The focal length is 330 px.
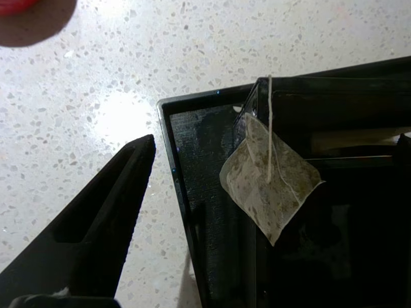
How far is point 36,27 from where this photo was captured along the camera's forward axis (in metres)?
0.230

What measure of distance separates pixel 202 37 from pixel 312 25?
0.084m

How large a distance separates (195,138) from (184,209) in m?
0.048

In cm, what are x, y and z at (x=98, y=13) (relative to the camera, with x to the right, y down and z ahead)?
(-7.2, -9.6, 23.2)

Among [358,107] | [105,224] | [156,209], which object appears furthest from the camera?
[156,209]

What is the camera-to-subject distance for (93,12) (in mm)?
232

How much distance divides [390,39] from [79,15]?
0.233 metres

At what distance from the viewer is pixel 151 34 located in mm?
230

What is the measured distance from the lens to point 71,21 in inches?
9.10

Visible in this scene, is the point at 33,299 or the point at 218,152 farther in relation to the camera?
the point at 218,152

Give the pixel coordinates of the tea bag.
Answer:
(270, 185)

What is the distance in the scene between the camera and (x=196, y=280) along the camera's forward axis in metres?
0.210

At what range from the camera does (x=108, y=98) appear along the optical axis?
22.3cm

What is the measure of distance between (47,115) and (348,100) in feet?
0.600

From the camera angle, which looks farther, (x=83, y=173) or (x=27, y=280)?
(x=83, y=173)

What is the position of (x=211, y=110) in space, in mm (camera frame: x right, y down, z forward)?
(4, -30, 223)

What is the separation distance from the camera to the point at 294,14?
0.236m

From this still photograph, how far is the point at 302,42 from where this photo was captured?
0.235 metres
